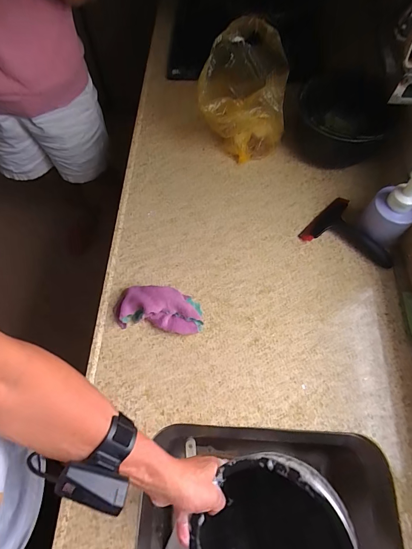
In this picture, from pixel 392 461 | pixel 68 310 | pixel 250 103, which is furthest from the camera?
pixel 68 310

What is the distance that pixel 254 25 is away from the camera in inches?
25.43

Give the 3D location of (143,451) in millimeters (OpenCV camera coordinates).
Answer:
(-74, 209, 389)

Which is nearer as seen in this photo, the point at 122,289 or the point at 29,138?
the point at 122,289

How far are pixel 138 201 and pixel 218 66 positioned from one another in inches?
12.87

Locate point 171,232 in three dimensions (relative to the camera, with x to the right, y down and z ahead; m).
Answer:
(-0.071, -0.086, 0.676)

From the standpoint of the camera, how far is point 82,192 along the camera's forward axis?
136.4 cm

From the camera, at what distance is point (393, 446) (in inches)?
20.30

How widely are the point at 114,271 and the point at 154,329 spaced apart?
143 mm

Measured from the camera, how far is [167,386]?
55.3 cm

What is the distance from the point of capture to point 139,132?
2.620 feet

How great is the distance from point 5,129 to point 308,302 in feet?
2.864

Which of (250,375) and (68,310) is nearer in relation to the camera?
(250,375)

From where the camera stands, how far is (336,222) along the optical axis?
2.191 feet

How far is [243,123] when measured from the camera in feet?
2.187

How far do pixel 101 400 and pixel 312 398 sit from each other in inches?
13.59

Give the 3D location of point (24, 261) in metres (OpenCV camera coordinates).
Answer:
(-1.052, -0.078, 1.905)

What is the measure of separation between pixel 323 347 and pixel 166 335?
278 millimetres

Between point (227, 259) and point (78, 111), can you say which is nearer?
point (227, 259)

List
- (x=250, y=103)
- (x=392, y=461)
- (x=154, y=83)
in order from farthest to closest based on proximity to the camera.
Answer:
(x=154, y=83) > (x=250, y=103) > (x=392, y=461)

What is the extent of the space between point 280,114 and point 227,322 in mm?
435

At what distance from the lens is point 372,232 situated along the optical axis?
2.111 feet

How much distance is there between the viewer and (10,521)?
0.410m
